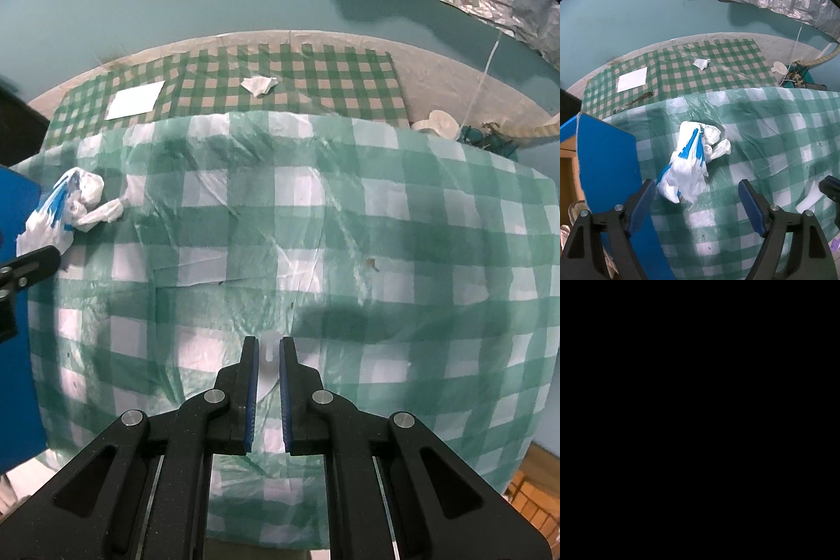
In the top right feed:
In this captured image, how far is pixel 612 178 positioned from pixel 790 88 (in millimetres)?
311

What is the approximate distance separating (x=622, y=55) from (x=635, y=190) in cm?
81.9

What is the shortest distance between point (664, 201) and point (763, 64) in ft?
2.460

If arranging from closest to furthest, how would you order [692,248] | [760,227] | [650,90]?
1. [760,227]
2. [692,248]
3. [650,90]

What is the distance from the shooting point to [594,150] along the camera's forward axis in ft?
0.306

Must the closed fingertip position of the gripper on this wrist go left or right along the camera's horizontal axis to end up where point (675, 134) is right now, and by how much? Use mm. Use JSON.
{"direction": "left", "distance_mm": 31}

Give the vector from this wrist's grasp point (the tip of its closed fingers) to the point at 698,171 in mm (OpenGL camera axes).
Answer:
(2, 6, -7)

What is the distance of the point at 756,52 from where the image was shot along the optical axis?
0.583 meters

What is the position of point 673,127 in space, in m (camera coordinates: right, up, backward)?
(-0.038, 0.018, -0.190)

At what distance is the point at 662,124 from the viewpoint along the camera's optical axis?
0.191 metres

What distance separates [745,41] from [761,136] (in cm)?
73.8

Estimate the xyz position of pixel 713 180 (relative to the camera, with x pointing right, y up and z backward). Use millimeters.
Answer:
(19, -56, -176)

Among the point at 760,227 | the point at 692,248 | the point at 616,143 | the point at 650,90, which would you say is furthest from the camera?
the point at 650,90

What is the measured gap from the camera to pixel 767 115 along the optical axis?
0.622 ft

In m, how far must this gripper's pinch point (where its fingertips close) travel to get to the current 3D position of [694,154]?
0.026

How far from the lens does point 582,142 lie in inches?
3.07

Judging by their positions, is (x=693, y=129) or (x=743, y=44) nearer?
(x=693, y=129)

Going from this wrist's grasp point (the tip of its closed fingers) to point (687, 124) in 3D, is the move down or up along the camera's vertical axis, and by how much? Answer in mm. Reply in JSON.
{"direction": "up", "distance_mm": 58}

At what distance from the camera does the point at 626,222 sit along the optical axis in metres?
0.059

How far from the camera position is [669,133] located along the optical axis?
0.189 meters

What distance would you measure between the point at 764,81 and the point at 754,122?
0.520 metres

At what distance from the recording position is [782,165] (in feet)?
0.576

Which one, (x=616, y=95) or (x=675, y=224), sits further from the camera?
(x=616, y=95)

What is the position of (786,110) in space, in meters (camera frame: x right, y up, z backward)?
(0.150, 0.053, -0.190)

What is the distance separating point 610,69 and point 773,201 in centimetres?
98.0

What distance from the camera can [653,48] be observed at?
59.0cm

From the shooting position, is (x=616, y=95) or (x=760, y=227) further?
(x=616, y=95)
